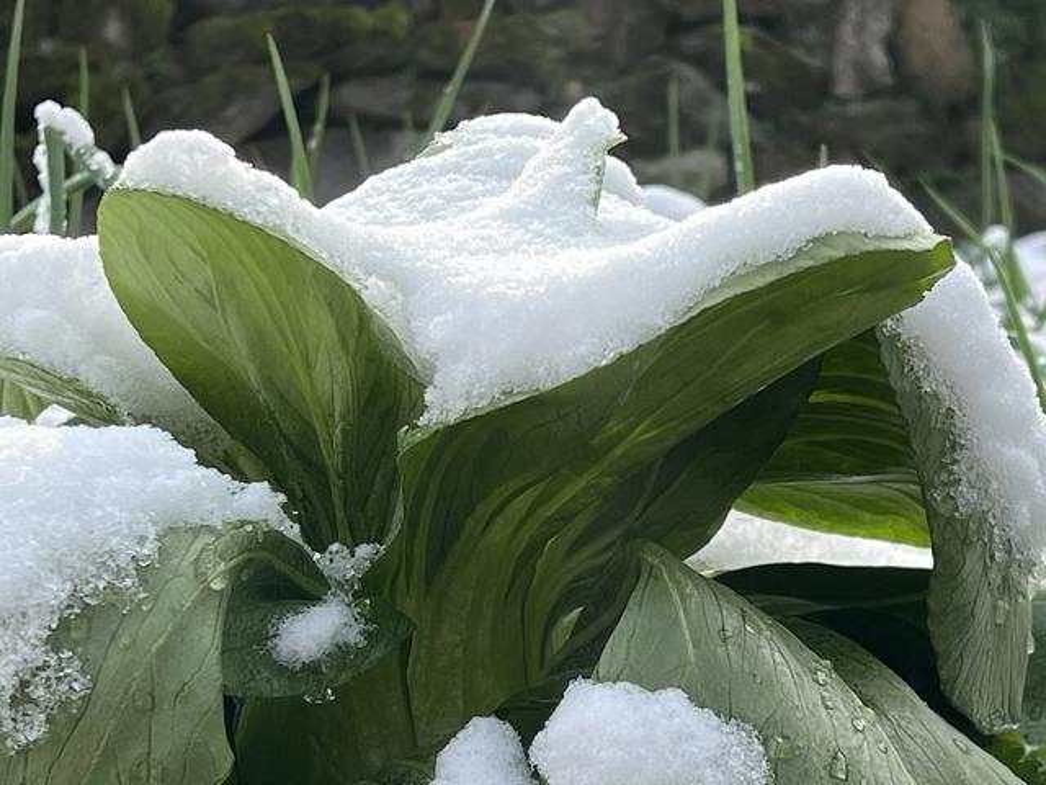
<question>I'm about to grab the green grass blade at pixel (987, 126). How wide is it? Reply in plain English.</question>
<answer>The width of the green grass blade at pixel (987, 126) is 0.6 cm.</answer>
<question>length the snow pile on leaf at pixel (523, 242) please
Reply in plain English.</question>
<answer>The length of the snow pile on leaf at pixel (523, 242) is about 18.5 cm.</answer>
